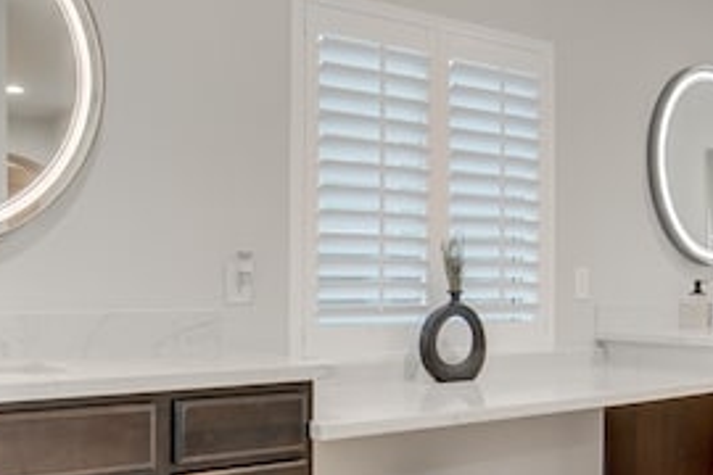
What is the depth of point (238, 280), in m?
2.82
